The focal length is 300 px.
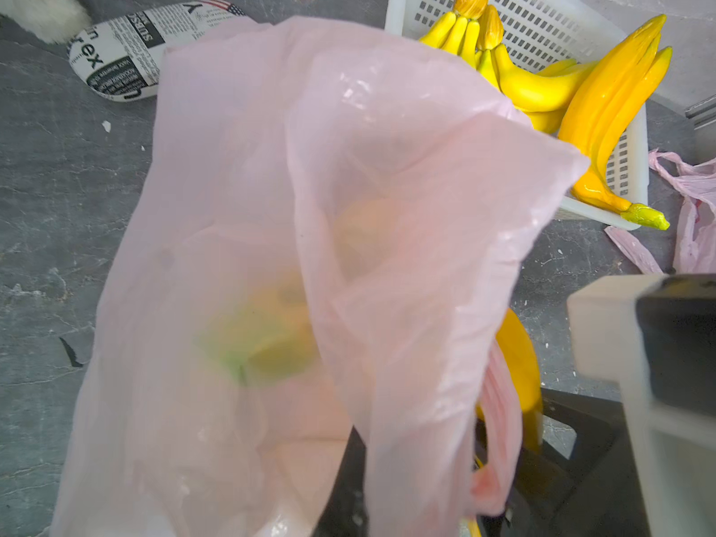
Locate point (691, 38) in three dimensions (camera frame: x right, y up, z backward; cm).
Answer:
(57.8, 37.2, -46.8)

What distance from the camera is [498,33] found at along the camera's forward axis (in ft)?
1.076

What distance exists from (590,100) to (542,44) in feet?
0.417

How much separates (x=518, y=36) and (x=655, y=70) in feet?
0.533

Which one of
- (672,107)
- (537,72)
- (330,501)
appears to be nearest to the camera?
(330,501)

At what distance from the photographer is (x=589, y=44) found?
0.374 meters

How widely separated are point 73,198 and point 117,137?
0.064 meters

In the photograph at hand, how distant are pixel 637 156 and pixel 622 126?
0.045 m

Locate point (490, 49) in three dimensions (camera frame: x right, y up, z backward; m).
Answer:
(0.159, 0.245, -0.340)

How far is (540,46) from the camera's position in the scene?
0.387 metres

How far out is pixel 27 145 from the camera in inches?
10.73

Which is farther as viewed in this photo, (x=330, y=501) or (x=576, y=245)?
(x=576, y=245)

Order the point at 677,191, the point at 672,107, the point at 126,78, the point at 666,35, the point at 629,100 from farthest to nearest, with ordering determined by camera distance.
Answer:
the point at 672,107 > the point at 677,191 > the point at 666,35 > the point at 629,100 > the point at 126,78

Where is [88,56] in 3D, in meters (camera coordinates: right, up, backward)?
(-0.229, 0.169, -0.263)

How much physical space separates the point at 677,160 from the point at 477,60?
491 mm

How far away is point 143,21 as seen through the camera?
0.277m

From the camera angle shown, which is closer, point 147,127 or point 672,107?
point 147,127

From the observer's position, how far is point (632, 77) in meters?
0.314

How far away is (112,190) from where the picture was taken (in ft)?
0.936

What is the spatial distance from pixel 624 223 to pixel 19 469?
61.0 centimetres

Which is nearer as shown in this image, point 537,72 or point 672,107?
point 537,72

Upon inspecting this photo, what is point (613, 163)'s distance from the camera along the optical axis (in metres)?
0.380

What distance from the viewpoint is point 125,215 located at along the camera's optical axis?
28.6 centimetres
